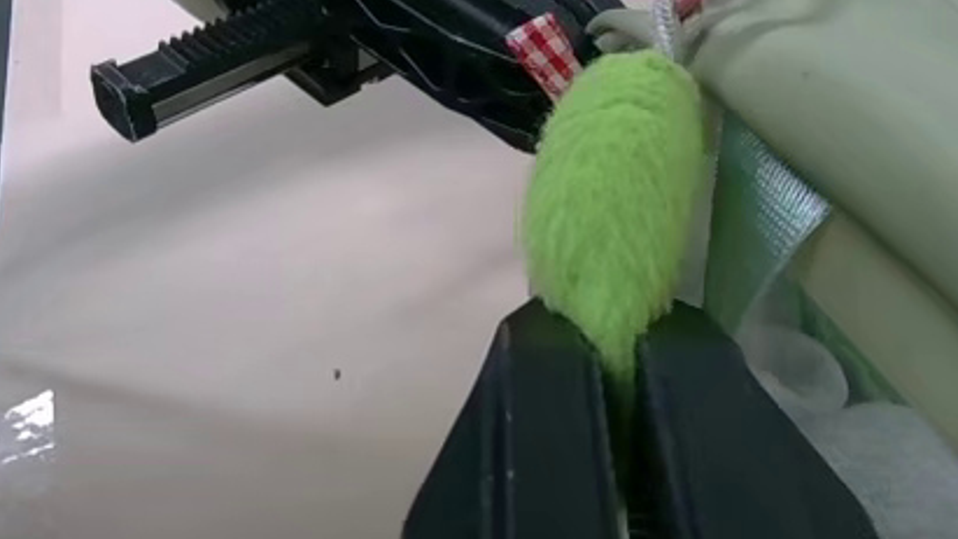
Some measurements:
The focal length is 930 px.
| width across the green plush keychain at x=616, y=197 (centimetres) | 1.7 |
